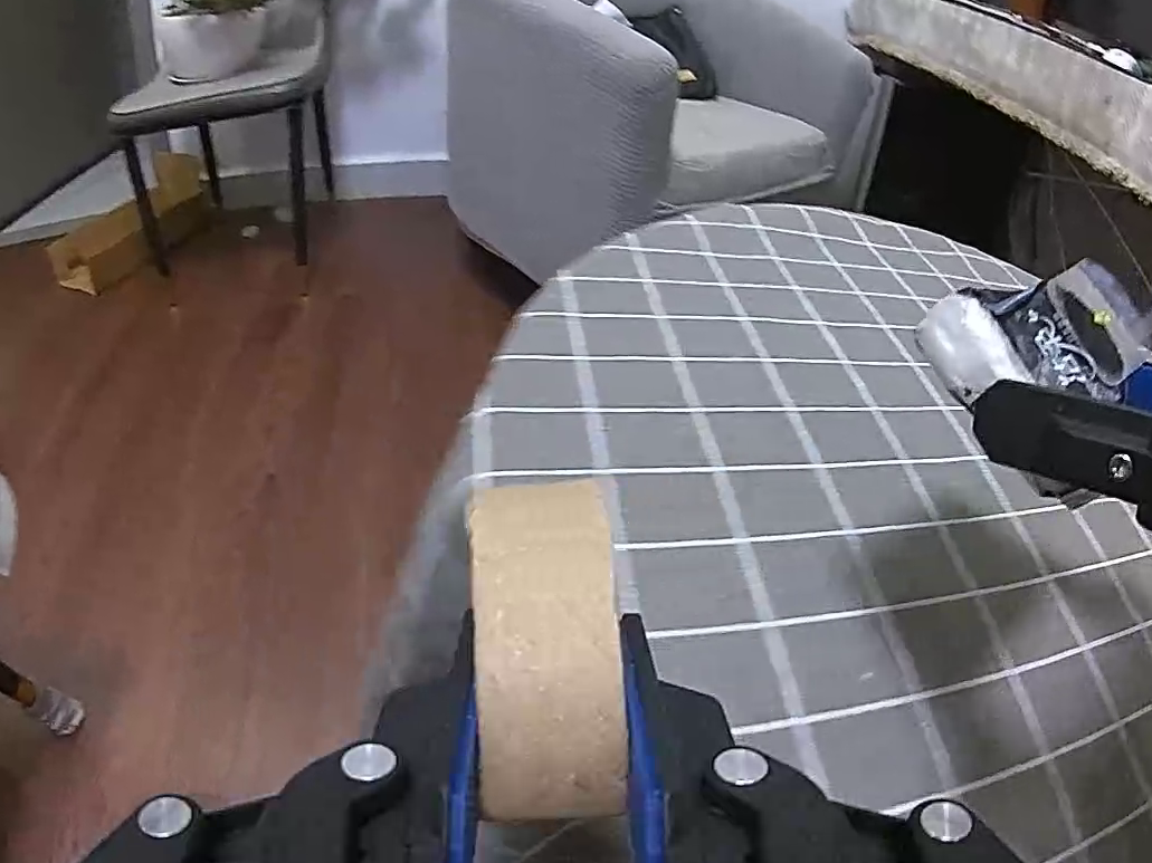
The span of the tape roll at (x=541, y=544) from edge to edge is 2.0 centimetres.
